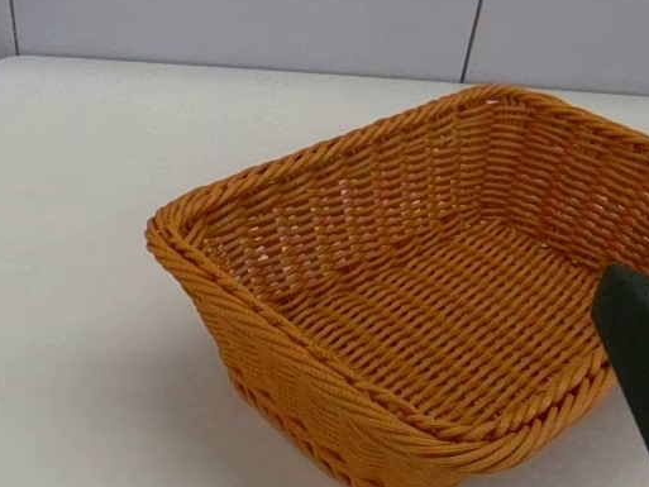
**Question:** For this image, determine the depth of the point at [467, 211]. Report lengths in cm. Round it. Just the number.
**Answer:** 55

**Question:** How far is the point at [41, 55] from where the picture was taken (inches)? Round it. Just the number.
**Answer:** 27

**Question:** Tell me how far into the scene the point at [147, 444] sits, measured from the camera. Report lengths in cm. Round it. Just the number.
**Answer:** 36

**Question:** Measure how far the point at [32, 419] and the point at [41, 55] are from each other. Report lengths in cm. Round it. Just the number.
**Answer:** 42

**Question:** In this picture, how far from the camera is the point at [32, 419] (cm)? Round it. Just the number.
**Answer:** 36

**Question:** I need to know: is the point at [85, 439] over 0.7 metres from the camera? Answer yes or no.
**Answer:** No.

